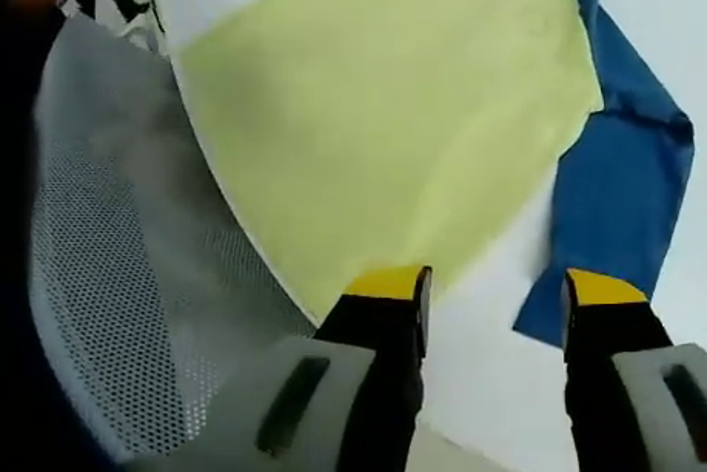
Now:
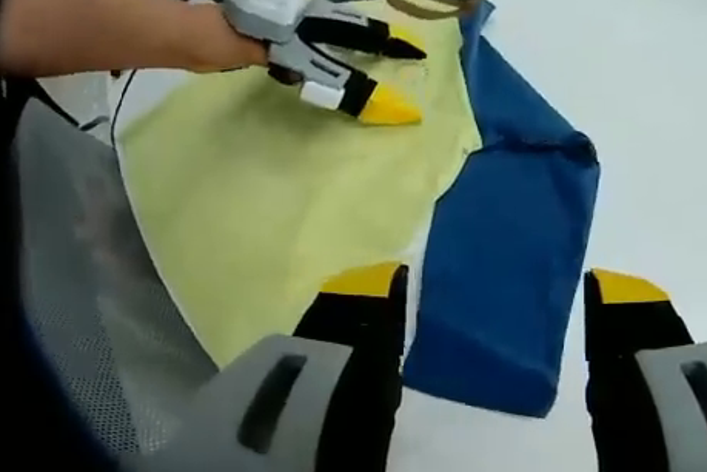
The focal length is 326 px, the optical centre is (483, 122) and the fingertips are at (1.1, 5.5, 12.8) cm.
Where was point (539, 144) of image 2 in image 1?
[649, 117]
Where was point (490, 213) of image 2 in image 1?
[607, 173]
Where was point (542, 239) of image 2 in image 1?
[646, 205]
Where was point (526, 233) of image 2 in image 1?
[634, 197]
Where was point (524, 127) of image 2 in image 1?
[639, 98]
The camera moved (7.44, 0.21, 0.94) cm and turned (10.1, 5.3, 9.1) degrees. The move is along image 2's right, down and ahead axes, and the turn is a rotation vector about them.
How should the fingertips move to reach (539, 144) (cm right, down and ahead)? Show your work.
Same point in image 1: (649, 117)
Lens distortion: too large to triangulate
Depth ≈ 25.4 cm
Right of the camera = (x - centre x) · depth / focal length = (539 - 483) · 25.4 / 326 = 4.4 cm
Down from the camera = (y - centre y) · depth / focal length = (144 - 122) · 25.4 / 326 = 1.7 cm
From the fingertips = (right, down, depth) - fingertips = (4.4, 1.7, 25.4) - (1.1, 5.5, 12.8) = (3.3, -3.8, 12.6) cm
Is that point where the fingertips would close? no
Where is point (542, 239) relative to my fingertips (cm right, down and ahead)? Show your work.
Same point in image 1: (646, 205)
Lens distortion: too large to triangulate
Depth ≈ 20.8 cm
Right of the camera ≈ 4.0 cm
Down from the camera ≈ 7.9 cm
From the fingertips = (right, down, depth) - fingertips = (4.0, 7.9, 20.8) - (1.1, 5.5, 12.8) = (2.9, 2.4, 8.0) cm
Is that point where the fingertips would close? no
